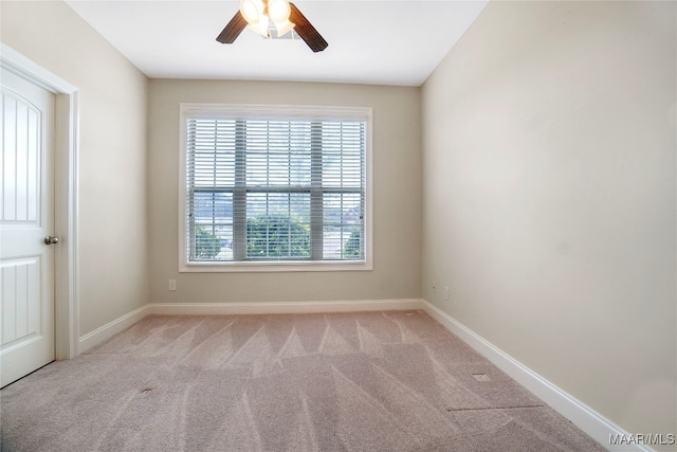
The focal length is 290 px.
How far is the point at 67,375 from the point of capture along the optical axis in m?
2.02

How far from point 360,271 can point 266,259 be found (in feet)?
3.77

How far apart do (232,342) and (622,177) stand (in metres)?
2.85

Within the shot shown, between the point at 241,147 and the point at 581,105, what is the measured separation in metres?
3.14

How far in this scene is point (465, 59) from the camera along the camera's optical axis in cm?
254

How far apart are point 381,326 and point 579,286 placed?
181cm

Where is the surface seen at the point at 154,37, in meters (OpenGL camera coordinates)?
(-1.66, 1.70, -2.62)

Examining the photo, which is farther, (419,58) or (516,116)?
(419,58)

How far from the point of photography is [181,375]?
202 cm

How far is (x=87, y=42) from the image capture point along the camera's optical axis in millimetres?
2422

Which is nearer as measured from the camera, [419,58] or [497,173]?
[497,173]

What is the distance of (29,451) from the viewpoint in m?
1.34

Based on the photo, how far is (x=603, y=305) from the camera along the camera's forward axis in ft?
4.57

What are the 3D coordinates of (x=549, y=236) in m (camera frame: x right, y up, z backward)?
(1.23, -0.06, -1.69)

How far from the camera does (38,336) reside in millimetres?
2115

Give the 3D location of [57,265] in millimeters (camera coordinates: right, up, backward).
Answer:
(-2169, -302, -2232)

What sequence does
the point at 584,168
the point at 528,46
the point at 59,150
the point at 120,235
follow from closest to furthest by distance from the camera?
the point at 584,168 < the point at 528,46 < the point at 59,150 < the point at 120,235

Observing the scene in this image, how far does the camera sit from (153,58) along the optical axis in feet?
9.66

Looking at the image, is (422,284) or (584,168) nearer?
(584,168)

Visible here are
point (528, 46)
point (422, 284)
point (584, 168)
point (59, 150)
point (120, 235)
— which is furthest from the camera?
point (422, 284)

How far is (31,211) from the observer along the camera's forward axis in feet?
6.76

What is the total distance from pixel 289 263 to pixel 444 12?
2.83 m

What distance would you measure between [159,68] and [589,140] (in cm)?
382
